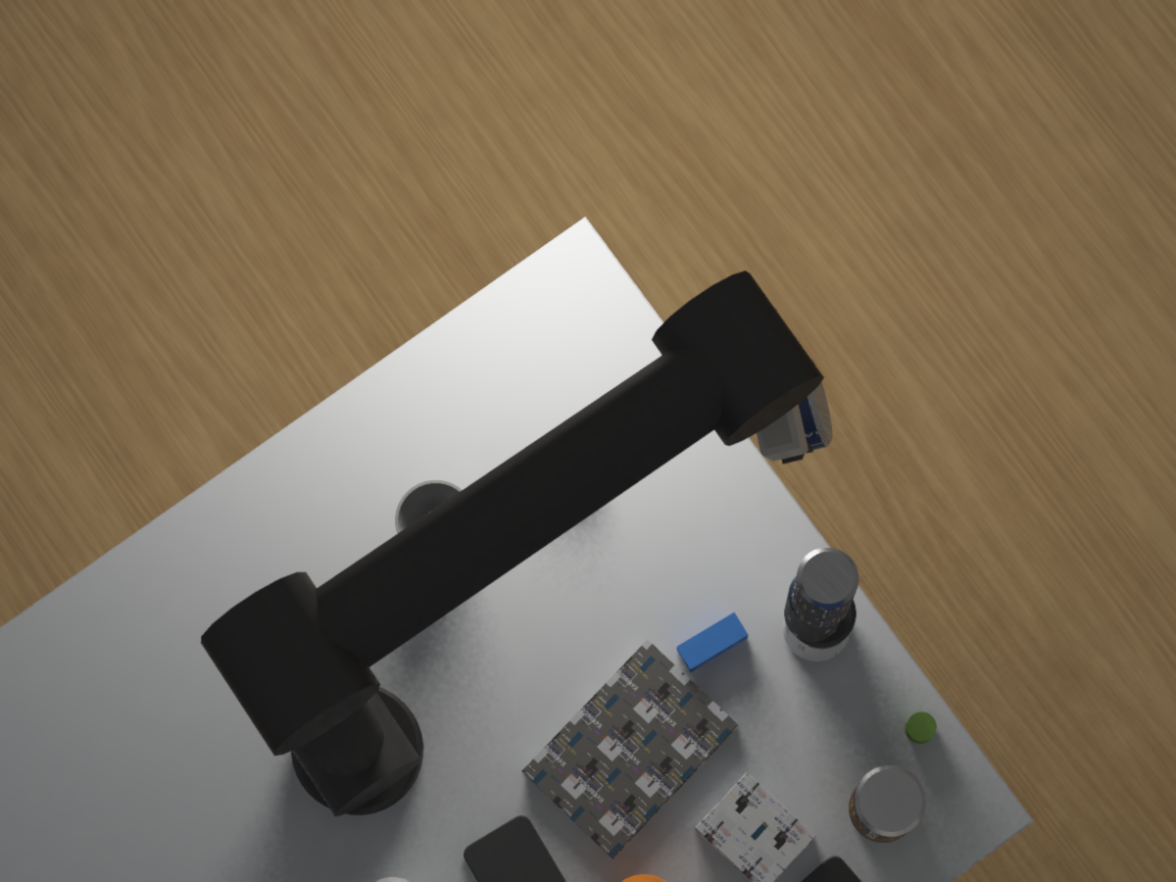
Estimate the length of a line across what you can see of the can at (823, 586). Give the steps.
Physical span ~ 5.1 cm
Endpoints: (796, 578), (852, 596)
Span in pixels = sqrt((852 - 796)**2 + (596 - 578)**2) = 59 px
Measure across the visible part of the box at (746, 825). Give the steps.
Physical span ~ 8.9 cm
Endpoints: (720, 800), (789, 864)
Span in pixels = sqrt((789 - 720)**2 + (864 - 800)**2) = 94 px
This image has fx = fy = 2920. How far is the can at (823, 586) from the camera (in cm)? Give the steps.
Distance = focal length * physical span / span in pixels = 2920 * 5.1 / 59 = 252.4 cm
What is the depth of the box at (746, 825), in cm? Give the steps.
Distance = focal length * physical span / span in pixels = 2920 * 8.9 / 94 = 276.5 cm
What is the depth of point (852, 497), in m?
3.67
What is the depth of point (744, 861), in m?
2.80
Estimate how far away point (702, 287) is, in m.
3.73
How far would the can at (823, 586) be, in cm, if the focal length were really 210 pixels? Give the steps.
Distance = focal length * physical span / span in pixels = 210 * 5.1 / 59 = 18.2 cm
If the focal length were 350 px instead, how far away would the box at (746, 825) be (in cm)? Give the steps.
Distance = focal length * physical span / span in pixels = 350 * 8.9 / 94 = 33.1 cm
